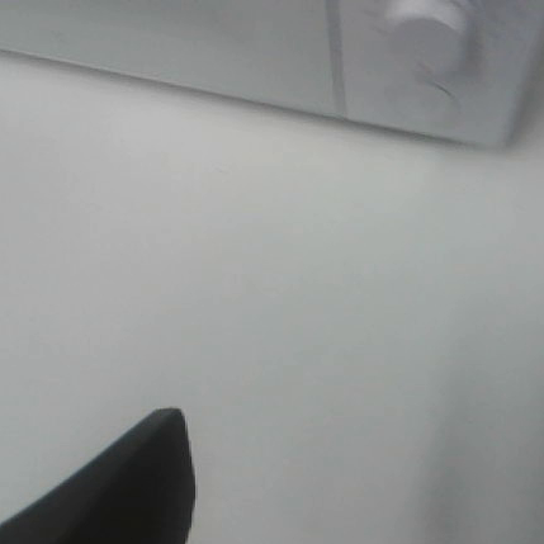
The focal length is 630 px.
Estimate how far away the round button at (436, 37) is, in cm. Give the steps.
Physical size ≈ 3.5 cm
Edges: (391, 37), (469, 37)
Size in the image = 469 - 391 = 78 px
Depth = focal length × physical size / size in the image = 630 × 3.5 / 78 = 28.3 cm
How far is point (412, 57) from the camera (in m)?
0.288
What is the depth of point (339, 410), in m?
0.322
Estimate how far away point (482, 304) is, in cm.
34.4
